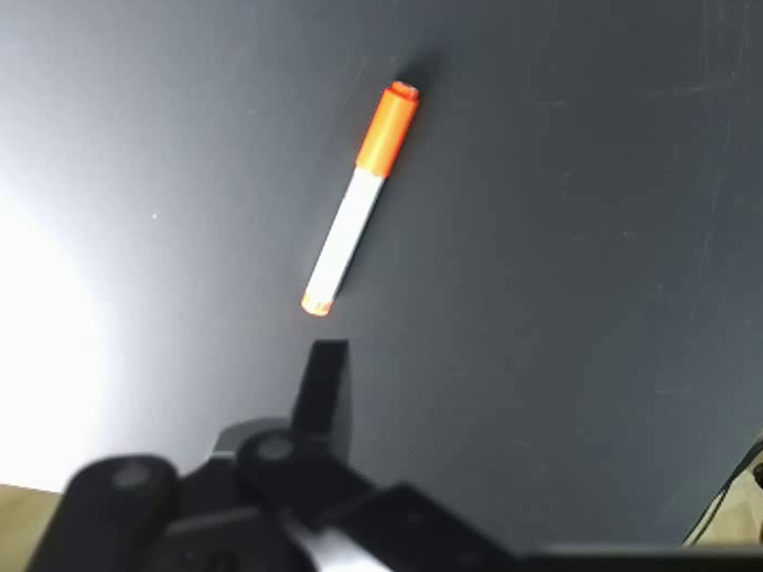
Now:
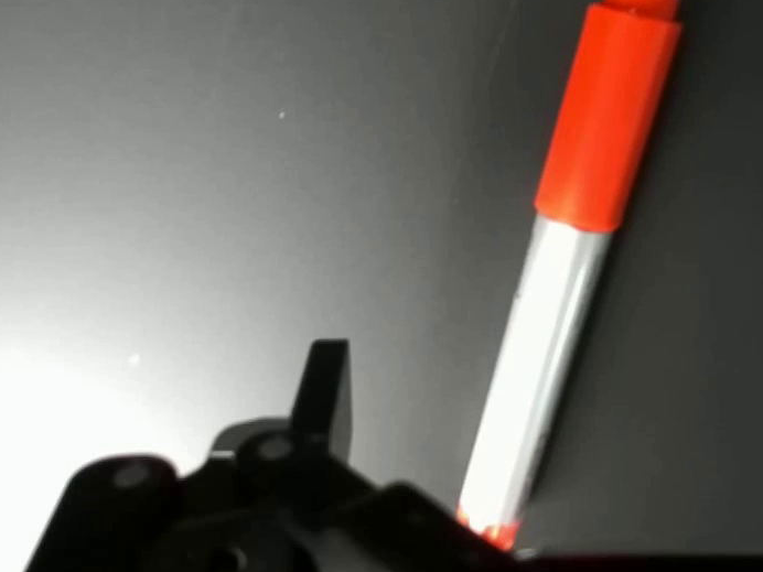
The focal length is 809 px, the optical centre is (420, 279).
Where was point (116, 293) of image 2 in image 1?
[153, 182]
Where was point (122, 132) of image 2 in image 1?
[174, 109]
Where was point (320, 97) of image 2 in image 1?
[269, 106]
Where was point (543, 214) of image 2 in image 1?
[359, 166]
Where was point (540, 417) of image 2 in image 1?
[348, 252]
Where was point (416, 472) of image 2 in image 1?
[284, 279]
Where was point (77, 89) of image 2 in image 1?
[157, 87]
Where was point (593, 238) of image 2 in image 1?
[378, 178]
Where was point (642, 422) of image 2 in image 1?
[387, 260]
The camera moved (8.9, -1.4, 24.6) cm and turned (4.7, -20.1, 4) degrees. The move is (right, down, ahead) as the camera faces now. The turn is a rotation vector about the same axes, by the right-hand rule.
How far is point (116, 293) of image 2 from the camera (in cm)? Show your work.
In image 1: (153, 182)
Lens distortion: small
Without the rotation = (153, 182) rotated by (-4.7, 20.1, -4) degrees = (443, 261)
Shift in x = 443 - 116 = 327 px
Pixels from centre = 443 - 420 = 23 px
Depth = (focal length * move right - pixels from centre * move ahead) / shift = (809 * 8.9 - 23 * 24.6) / 327 = (7200.1 - 565.8) / 327 = 6634.3 / 327 = 20.3 cm
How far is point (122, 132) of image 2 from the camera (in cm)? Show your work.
In image 1: (174, 109)
Lens distortion: small
Without the rotation = (174, 109) rotated by (-4.7, 20.1, -4) degrees = (458, 191)
Shift in x = 458 - 122 = 336 px
Pixels from centre = 458 - 420 = 38 px
Depth = (focal length * move right - pixels from centre * move ahead) / shift = (809 * 8.9 - 38 * 24.6) / 336 = (7200.1 - 934.8) / 336 = 6265.3 / 336 = 18.6 cm
